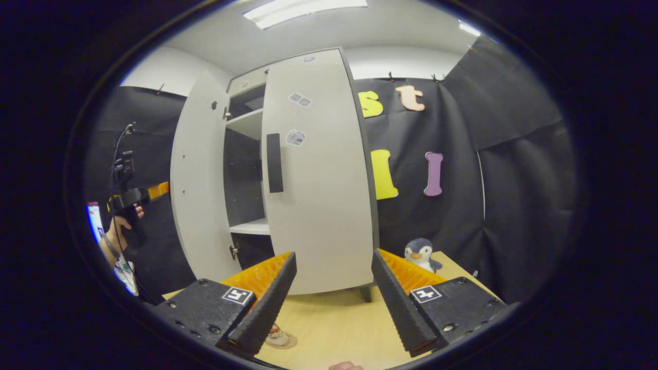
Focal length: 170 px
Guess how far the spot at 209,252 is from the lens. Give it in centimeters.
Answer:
approx. 37.6 centimeters
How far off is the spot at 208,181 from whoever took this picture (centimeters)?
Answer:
approx. 42.1 centimeters
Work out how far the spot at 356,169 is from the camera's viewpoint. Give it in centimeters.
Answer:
approx. 38.6 centimeters
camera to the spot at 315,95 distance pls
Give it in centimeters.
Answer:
approx. 39.4 centimeters
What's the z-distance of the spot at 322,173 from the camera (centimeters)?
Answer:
approx. 38.8 centimeters
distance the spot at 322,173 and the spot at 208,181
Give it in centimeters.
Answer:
approx. 37.0 centimeters
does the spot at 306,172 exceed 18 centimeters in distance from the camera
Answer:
yes
